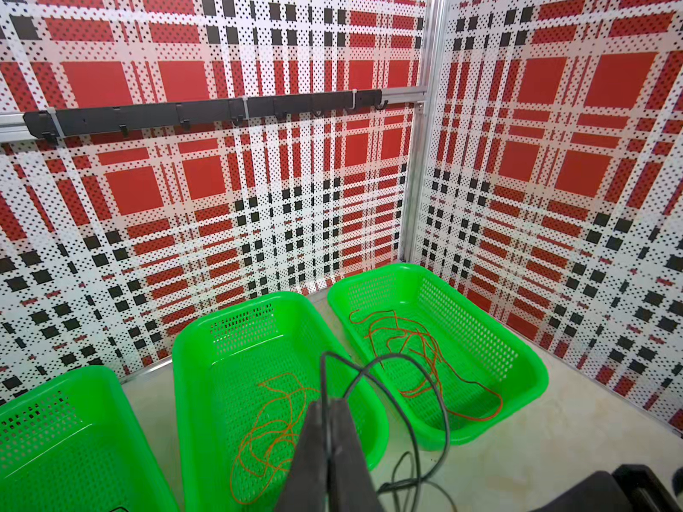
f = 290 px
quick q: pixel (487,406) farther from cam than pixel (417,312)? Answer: Nope.
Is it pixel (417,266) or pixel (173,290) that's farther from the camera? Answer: Pixel (417,266).
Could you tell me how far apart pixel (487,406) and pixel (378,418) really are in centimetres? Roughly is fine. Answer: 23 cm.
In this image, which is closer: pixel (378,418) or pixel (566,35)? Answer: Pixel (378,418).
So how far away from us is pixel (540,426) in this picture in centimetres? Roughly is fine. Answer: 51 cm.
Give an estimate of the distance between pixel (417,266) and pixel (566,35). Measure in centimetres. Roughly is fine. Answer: 48 cm.
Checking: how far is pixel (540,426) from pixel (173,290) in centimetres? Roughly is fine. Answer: 73 cm.
